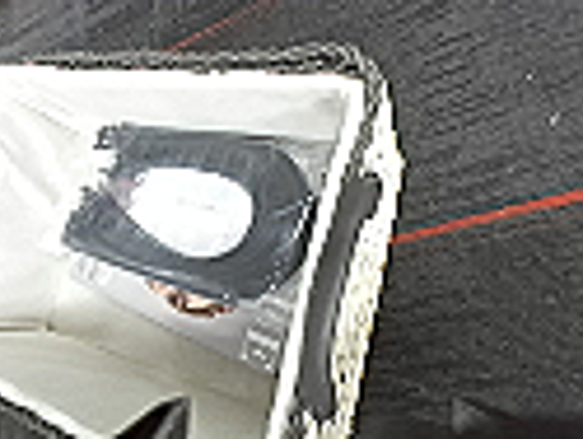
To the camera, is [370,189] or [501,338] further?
[501,338]

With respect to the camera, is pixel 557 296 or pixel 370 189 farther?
pixel 557 296

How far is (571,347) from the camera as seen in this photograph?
1.061 feet

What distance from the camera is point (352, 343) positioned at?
0.301 m

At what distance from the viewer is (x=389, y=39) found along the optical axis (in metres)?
0.431

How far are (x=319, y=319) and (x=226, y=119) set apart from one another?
20.2 cm

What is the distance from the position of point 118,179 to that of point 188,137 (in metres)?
0.094

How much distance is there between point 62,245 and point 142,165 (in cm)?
12.5

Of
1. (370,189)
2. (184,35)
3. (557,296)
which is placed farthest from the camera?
(184,35)

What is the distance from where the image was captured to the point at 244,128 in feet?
1.157

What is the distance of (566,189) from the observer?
0.349 meters

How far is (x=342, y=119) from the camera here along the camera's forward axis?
0.948 ft

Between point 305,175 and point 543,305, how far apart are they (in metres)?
0.214

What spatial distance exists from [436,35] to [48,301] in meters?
0.515

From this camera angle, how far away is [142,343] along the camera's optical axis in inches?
16.64

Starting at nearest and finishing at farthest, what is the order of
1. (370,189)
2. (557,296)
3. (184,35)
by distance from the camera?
1. (370,189)
2. (557,296)
3. (184,35)

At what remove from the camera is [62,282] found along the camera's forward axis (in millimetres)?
474

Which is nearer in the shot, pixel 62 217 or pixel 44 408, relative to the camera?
pixel 44 408

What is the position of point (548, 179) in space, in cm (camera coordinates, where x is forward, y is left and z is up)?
(35.5, -21.2, 3.3)

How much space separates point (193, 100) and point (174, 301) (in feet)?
0.597

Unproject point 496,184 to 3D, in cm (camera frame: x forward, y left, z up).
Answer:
(36.8, -17.7, 3.0)

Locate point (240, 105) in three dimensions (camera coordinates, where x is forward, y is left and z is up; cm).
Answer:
(30.7, 3.9, 8.7)

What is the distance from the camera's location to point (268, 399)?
36.2cm
